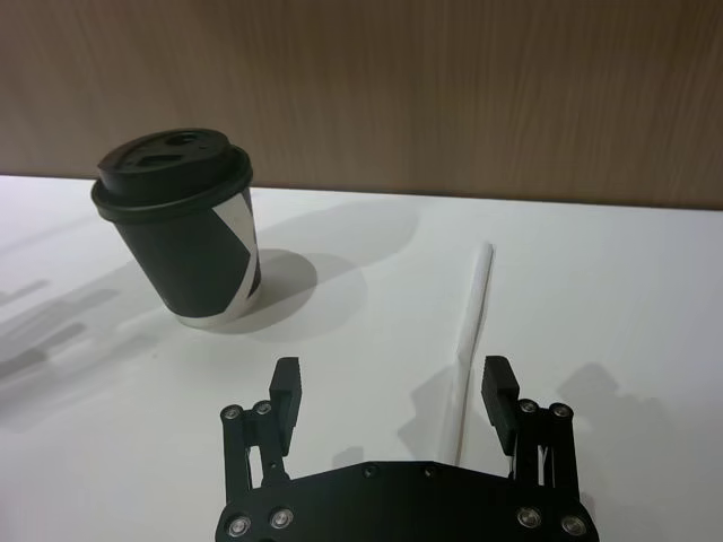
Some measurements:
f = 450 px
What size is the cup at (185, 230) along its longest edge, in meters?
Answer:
0.121 m
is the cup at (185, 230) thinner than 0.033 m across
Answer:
No
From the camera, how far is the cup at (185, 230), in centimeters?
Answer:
23.8 cm
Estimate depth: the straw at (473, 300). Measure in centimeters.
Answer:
29.5 cm
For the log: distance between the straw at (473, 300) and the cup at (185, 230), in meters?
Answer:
0.183 m
